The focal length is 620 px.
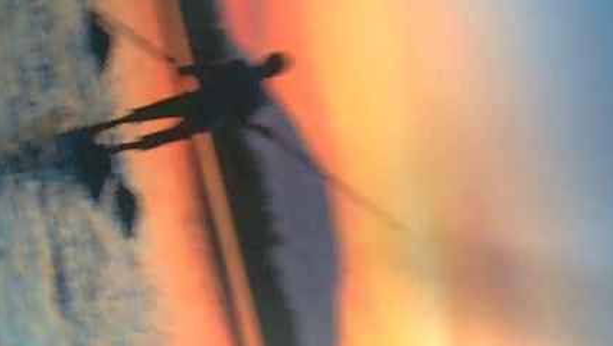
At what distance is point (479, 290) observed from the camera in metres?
0.128

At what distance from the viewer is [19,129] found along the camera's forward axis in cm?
16.0

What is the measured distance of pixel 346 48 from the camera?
138mm

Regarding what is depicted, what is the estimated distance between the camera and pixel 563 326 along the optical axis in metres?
0.123

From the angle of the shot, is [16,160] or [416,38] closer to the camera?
[416,38]

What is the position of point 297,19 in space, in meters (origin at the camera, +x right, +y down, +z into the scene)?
(-0.002, -0.034, 0.141)

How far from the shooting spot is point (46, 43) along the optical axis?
0.159 m

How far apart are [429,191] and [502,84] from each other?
0.086ft

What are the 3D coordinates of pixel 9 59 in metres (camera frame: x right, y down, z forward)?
(-0.076, -0.029, 0.162)

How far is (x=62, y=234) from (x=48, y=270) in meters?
0.010

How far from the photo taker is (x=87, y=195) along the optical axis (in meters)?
0.154

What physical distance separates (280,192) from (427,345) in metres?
0.047

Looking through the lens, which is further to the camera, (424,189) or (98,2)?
(98,2)

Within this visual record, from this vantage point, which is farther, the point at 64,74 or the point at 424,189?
the point at 64,74

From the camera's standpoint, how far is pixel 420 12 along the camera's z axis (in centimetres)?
13.3

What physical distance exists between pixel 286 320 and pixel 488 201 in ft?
0.170

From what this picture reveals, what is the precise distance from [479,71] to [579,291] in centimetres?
4.9

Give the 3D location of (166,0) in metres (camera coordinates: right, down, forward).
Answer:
(-0.033, -0.040, 0.150)

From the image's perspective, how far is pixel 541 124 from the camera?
126 millimetres

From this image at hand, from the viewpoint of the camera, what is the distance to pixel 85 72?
15.6 cm

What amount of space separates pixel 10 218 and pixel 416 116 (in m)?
0.107
